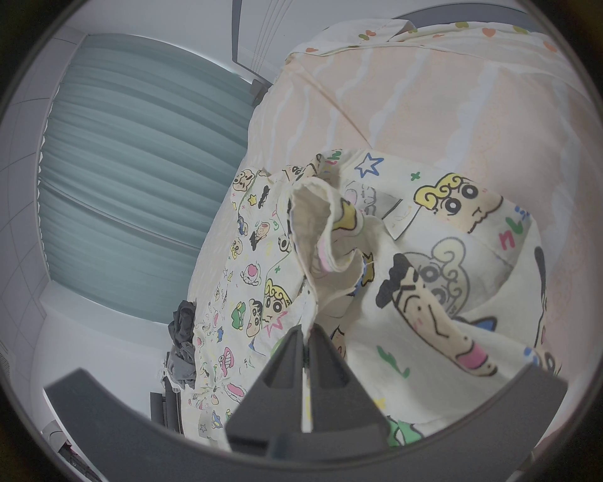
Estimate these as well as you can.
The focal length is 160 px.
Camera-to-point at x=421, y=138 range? Seen from the camera, the point at x=421, y=138 lies at a depth of 9.2 cm.
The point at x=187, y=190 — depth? The range from the camera to the point at x=187, y=190 is 130.8 cm.
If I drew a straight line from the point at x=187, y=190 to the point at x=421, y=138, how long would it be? The real-world distance between the point at x=187, y=190 and the point at x=421, y=138 is approximately 172.4 cm.
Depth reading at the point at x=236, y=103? The point at x=236, y=103 is at a depth of 109.7 cm.
